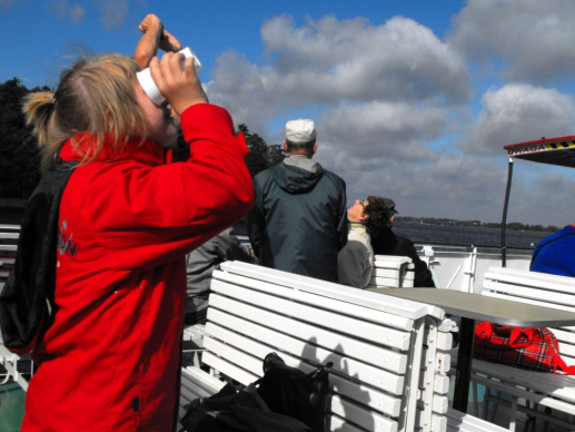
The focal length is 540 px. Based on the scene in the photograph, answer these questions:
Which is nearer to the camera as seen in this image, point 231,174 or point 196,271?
point 231,174

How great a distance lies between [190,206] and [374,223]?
14.1 feet

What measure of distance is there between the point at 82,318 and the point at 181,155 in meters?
0.47

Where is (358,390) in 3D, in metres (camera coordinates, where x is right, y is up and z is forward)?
(0.32, -0.78, 2.42)

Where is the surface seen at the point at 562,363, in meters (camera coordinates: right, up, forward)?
(2.04, -1.10, 4.07)

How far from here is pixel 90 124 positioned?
1253 mm

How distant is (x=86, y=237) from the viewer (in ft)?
3.88

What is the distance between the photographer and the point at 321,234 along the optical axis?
11.6ft

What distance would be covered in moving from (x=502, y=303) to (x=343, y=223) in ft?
3.89

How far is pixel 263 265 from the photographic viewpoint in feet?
12.4

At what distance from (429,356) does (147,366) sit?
4.97ft

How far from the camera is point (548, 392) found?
3.56 metres

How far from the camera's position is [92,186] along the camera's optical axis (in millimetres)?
1168

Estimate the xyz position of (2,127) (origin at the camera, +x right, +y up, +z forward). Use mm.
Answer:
(-36416, 11307, 68404)

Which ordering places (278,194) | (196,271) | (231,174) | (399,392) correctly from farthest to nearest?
(196,271) → (278,194) → (399,392) → (231,174)

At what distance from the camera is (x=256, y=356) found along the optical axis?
3.18 metres

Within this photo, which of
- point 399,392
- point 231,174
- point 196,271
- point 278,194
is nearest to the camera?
point 231,174

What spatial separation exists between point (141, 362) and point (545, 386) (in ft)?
10.7

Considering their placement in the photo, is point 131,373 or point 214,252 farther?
point 214,252

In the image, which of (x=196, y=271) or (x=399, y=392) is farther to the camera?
(x=196, y=271)

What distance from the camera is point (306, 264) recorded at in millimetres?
3503

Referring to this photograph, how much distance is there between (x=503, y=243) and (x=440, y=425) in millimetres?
4896

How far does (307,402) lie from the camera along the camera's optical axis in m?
2.32
